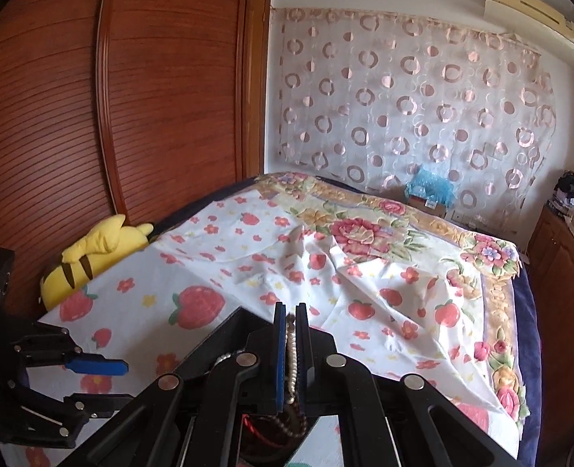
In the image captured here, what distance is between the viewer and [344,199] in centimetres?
124.6

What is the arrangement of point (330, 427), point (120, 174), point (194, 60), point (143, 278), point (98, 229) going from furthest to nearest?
point (194, 60)
point (120, 174)
point (98, 229)
point (143, 278)
point (330, 427)

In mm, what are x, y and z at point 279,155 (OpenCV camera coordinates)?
(-72, -721, 2236)

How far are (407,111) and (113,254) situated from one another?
1.880 metres

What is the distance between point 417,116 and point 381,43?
2.012ft

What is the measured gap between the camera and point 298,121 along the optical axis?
198.3 centimetres

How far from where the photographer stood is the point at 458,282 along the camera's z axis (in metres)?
0.746

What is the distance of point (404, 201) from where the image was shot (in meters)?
1.734

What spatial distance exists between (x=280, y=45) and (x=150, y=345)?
89.64 inches

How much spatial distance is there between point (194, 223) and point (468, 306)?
3.270 ft

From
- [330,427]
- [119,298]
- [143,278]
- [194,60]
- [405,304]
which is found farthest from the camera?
[194,60]

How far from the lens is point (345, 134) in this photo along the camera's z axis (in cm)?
183.1

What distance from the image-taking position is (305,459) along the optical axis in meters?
0.157

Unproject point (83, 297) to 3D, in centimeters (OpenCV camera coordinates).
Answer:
(-34.0, 9.9, 30.2)

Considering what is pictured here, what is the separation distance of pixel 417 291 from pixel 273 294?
1.538 ft

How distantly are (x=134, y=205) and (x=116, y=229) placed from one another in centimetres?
31.3

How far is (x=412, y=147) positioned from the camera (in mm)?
1605

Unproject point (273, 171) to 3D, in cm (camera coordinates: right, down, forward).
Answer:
(-12.8, -59.5, 234.3)

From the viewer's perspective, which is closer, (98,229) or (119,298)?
(119,298)

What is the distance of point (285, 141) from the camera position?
2.134 meters

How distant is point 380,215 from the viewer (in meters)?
1.127

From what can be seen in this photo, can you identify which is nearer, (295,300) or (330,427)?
(330,427)

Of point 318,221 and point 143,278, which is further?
point 318,221
